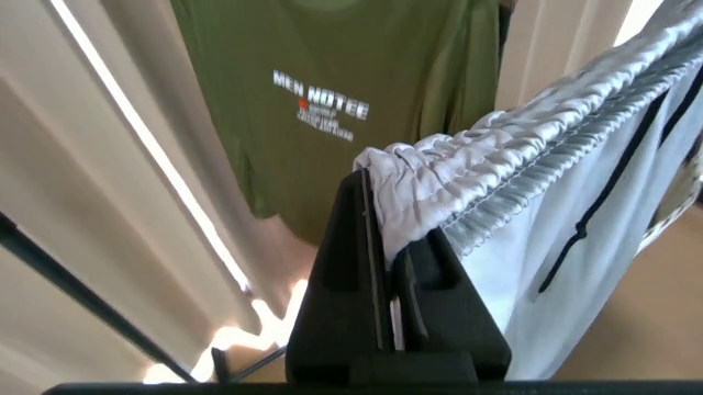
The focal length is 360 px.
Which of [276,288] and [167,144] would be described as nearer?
[167,144]

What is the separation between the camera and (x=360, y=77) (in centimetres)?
34.7

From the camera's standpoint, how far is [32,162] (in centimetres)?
50.8

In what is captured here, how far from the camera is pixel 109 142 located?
51.6cm

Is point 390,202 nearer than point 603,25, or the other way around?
point 390,202

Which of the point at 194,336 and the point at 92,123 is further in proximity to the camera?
the point at 194,336

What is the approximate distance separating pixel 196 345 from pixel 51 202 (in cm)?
55.7

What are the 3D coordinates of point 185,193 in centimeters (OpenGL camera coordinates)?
(-27.8, 0.6, -61.2)

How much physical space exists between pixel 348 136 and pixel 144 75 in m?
0.29

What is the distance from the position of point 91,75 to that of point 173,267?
1.476ft

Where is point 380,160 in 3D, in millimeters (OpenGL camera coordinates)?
(11, 12, -117)

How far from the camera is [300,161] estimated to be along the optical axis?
0.53 m

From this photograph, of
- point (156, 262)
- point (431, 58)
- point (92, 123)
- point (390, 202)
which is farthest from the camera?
point (156, 262)

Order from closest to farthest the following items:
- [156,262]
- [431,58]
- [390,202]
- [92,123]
1. [390,202]
2. [431,58]
3. [92,123]
4. [156,262]

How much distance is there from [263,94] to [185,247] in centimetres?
39.2

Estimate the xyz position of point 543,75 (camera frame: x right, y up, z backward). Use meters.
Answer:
(0.518, 0.323, -0.939)

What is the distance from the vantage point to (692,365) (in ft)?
2.79

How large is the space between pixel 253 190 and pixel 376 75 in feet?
1.40

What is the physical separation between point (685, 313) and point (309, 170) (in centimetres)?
109.4

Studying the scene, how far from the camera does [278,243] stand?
0.89 metres

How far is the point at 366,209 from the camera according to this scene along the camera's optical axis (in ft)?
0.34

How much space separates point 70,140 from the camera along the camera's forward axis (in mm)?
513

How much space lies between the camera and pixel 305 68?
391 millimetres
